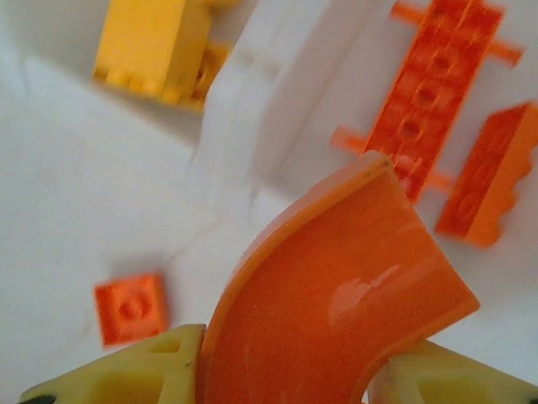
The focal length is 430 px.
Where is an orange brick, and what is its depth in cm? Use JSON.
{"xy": [132, 309], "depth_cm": 21.3}
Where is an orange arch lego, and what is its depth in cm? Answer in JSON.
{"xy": [344, 284], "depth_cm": 7.5}
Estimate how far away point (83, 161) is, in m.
0.230
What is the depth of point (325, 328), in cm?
7.6
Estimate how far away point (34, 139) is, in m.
0.234
